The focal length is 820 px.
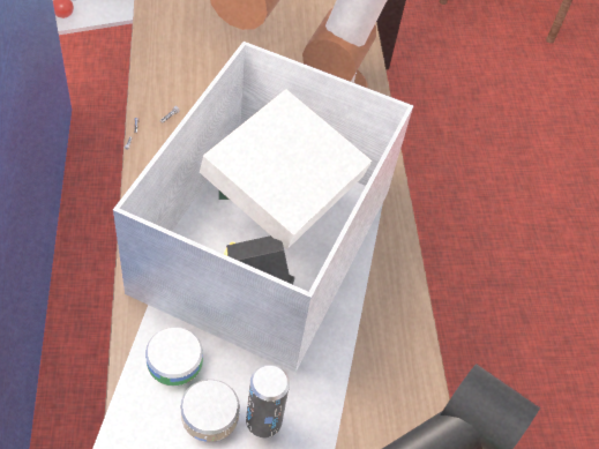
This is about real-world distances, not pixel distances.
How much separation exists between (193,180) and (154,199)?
148mm

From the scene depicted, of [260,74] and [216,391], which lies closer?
[216,391]

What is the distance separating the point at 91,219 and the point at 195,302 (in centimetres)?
100.5

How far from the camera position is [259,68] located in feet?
4.521

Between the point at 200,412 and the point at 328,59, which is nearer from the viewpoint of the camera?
the point at 200,412

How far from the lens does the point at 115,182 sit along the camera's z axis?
2218 millimetres

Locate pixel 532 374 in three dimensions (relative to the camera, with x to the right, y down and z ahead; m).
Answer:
(0.562, 0.362, 1.992)

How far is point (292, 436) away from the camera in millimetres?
1185

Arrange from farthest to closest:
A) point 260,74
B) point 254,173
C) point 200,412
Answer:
point 260,74 > point 254,173 > point 200,412

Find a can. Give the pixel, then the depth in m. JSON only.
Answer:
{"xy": [209, 410], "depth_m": 1.160}

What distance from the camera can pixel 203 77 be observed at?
5.285 feet

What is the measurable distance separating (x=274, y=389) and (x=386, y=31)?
1.618 meters

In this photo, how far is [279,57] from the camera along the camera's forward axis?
4.399ft

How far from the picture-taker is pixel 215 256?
110.0 centimetres

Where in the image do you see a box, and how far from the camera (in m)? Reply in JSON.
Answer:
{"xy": [284, 167], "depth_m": 1.260}

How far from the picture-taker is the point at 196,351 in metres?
1.213

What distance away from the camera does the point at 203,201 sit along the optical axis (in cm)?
142.2

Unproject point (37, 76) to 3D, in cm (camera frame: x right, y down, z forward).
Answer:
(-59.7, -33.7, 185.7)

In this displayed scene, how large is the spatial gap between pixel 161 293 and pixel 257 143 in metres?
0.275
